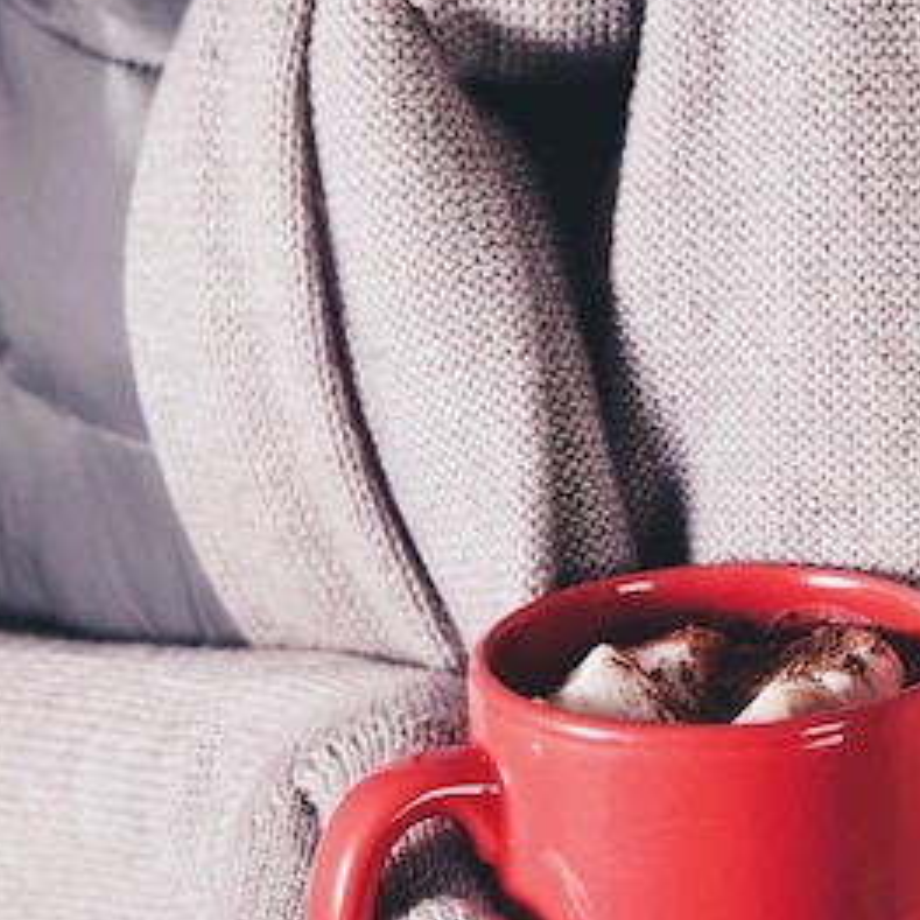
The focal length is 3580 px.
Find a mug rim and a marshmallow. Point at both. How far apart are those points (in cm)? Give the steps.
Mug rim: pixel (704, 578), depth ≈ 66.6 cm
Marshmallow: pixel (827, 676), depth ≈ 61.0 cm
Gap in the image plane ≈ 2.5 cm
Depth gap = 66.6 − 61.0 = 5.6 cm
Distance = √(gap in the image plane² + depth gap²) = √(2.5² + 5.6²) = 6.1 cm
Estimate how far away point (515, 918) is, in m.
0.626
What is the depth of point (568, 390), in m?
0.723
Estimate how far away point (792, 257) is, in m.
0.713
